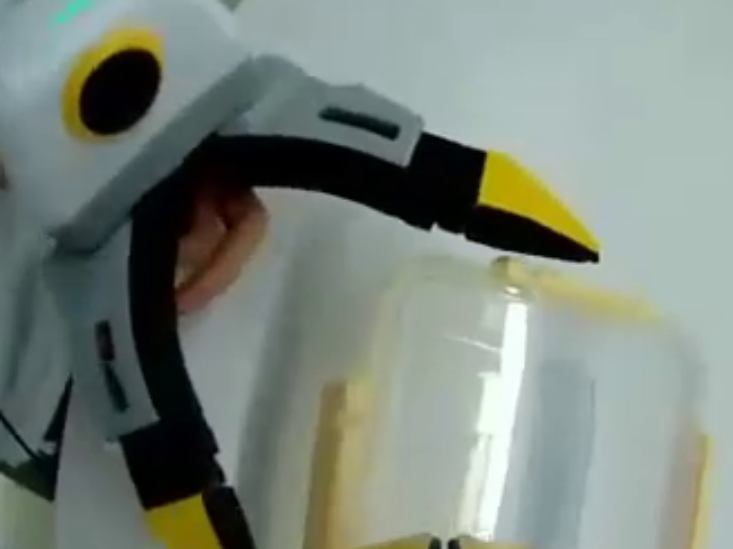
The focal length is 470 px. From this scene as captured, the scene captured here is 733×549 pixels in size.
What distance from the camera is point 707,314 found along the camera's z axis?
0.816 ft

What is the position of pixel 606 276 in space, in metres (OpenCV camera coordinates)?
(0.135, -0.001, 0.243)

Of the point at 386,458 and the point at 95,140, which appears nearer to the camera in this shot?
the point at 95,140

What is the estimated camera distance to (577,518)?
19.9cm

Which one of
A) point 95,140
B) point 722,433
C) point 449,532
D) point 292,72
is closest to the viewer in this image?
point 95,140

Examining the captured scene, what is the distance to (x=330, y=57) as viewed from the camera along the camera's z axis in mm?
258

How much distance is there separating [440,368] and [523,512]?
8.3 centimetres

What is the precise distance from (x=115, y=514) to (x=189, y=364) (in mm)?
79

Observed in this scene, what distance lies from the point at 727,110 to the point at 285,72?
40.2cm

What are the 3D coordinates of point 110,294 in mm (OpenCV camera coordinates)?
(-75, 4, 123)

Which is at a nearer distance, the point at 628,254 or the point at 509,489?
the point at 509,489

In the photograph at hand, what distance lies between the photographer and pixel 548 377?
0.721ft

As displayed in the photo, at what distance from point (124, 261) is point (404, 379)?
0.437ft

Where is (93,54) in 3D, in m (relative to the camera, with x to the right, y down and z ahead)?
(-0.063, -0.050, 0.085)

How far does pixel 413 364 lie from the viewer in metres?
0.212

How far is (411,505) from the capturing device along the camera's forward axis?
0.632 ft

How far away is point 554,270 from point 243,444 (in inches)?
7.06

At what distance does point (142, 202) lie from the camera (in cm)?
12.7

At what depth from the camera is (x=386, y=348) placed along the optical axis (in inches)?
8.38

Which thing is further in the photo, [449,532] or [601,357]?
[601,357]

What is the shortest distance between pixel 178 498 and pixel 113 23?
0.121 metres

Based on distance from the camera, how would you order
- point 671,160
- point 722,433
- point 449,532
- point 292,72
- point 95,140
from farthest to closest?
point 671,160
point 722,433
point 449,532
point 292,72
point 95,140

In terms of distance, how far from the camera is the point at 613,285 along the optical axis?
0.793 ft
